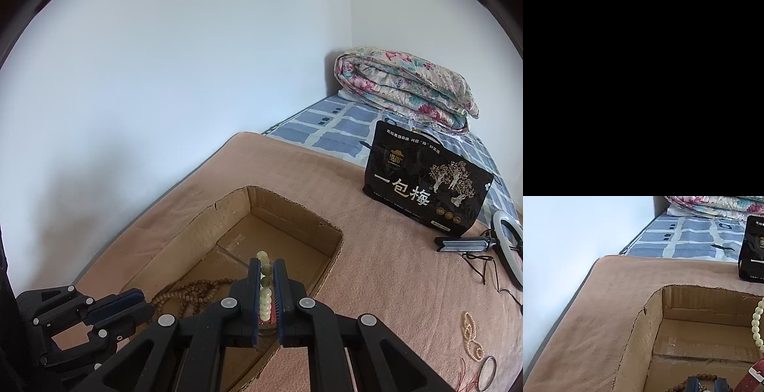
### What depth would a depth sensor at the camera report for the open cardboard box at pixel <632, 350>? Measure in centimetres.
22.8 cm.

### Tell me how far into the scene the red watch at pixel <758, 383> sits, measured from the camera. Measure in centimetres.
16.7 cm.

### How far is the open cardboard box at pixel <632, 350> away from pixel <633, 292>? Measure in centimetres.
20.5 cm.

